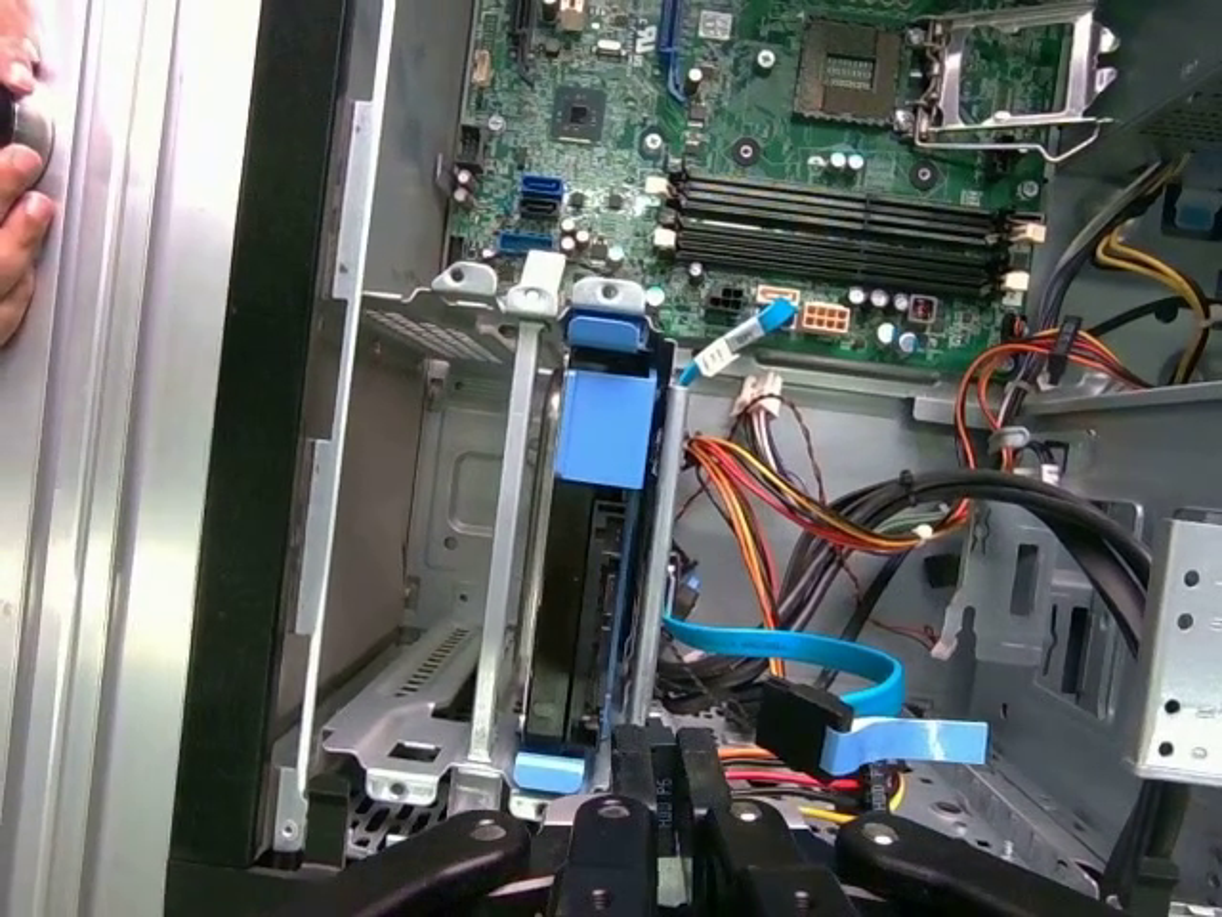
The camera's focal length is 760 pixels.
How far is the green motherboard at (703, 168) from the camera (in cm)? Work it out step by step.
Actual size ≈ 24.6 cm
Edge pixels: (457, 152), (1042, 191)
Apparent size = √((1042 - 457)² + (191 - 152)²) = 586 px
Depth = focal length × actual size / apparent size = 760 × 24.6 / 586 = 31.9 cm
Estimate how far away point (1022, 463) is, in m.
0.295
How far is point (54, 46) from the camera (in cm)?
33.7
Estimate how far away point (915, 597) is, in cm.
33.8
